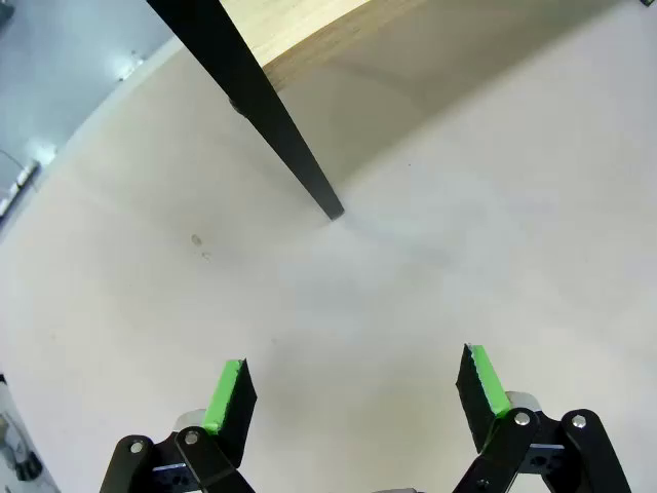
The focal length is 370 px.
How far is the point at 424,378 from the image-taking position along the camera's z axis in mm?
224

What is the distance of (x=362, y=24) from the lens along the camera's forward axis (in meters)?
0.094

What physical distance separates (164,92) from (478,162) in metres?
0.258

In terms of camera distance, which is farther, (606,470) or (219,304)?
(219,304)

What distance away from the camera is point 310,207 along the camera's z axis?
24.7 centimetres

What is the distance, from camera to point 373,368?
0.755 ft

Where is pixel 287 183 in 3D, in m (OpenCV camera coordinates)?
(-0.028, -0.047, 0.252)

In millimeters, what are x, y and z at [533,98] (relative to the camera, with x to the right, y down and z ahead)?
(151, -114, 231)

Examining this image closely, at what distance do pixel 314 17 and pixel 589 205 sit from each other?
0.757ft

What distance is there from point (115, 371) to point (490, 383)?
27.9cm

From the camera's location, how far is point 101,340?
10.40 inches

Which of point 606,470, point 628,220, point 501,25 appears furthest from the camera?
point 501,25

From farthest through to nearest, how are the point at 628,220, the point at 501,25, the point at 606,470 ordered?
the point at 501,25 > the point at 628,220 > the point at 606,470

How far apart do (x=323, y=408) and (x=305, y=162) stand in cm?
16.1

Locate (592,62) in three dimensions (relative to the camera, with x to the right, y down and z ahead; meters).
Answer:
(0.219, -0.158, 0.225)

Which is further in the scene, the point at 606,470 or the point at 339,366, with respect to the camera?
the point at 339,366

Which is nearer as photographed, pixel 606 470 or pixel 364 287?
pixel 606 470

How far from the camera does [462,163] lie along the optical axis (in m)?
0.235

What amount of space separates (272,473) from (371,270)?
0.530 ft

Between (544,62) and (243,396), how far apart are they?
0.302 m

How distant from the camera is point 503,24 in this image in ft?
0.787

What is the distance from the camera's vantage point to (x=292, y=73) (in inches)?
3.94

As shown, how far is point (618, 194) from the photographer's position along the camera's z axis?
0.214 m
